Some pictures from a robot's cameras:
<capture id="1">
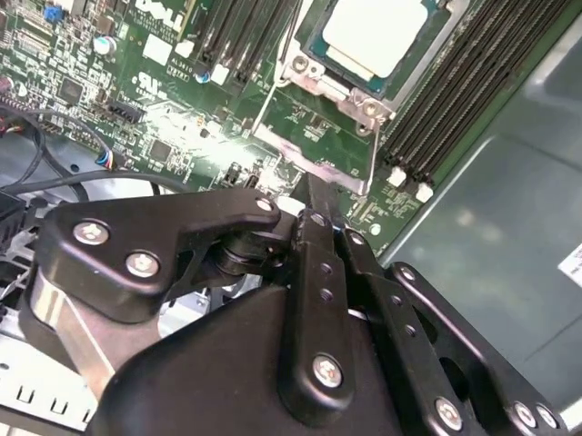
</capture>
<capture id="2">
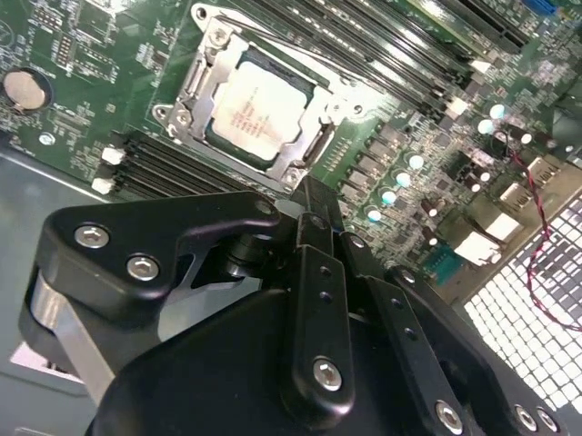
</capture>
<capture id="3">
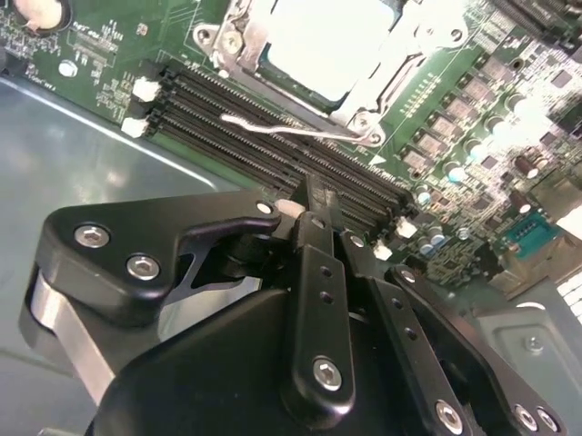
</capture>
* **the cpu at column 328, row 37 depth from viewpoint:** 5.9 inches
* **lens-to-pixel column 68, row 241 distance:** 2.6 inches
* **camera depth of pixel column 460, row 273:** 9.4 inches
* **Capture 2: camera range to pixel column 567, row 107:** 7.9 inches
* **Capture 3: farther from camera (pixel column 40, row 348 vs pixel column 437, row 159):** pixel column 437, row 159
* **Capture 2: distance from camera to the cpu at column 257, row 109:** 7.6 inches
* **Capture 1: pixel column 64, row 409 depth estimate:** 8.1 inches
